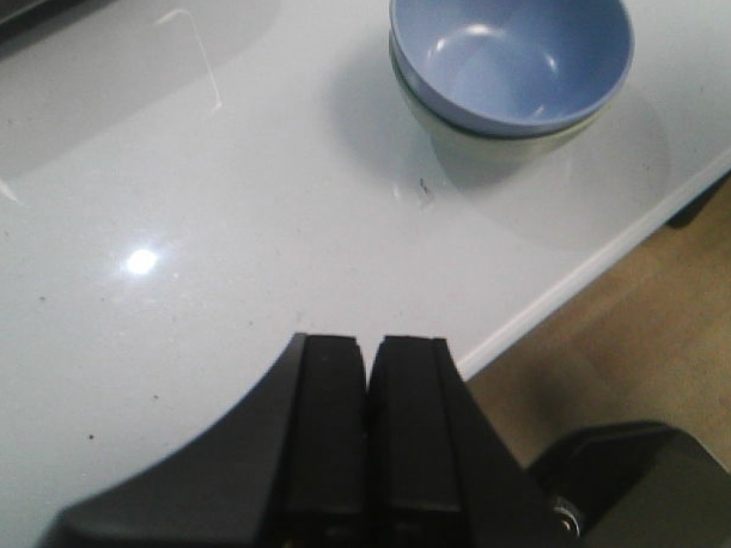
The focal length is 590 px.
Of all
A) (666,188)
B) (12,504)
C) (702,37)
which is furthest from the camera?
(702,37)

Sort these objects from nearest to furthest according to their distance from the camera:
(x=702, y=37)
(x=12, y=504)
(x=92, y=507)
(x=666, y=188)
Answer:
1. (x=92, y=507)
2. (x=12, y=504)
3. (x=666, y=188)
4. (x=702, y=37)

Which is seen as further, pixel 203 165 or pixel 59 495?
pixel 203 165

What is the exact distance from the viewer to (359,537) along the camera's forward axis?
7.4cm

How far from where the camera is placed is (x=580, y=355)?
1.033 metres

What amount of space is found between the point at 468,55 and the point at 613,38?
0.089 meters

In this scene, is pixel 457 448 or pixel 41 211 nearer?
pixel 457 448

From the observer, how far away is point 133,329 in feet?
1.098

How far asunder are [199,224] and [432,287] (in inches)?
5.74

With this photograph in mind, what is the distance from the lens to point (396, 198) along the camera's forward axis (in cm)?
35.7

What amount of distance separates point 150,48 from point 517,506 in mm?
418

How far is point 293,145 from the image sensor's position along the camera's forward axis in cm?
37.4

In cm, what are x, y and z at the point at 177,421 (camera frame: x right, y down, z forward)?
(-9.9, 7.8, 31.6)

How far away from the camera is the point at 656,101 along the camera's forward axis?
37.4 cm

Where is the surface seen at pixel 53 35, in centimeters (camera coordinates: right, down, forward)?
(-22.3, -17.0, 41.6)

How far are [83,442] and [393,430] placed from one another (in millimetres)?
280

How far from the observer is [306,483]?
7.7cm

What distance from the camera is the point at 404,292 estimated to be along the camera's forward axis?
33.6 cm

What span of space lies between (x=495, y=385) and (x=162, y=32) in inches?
31.44

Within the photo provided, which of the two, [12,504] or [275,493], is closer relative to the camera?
[275,493]

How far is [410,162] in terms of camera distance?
36.5 cm

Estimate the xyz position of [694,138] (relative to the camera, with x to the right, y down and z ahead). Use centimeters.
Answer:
(20.5, -8.5, 36.3)

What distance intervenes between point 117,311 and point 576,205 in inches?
10.83
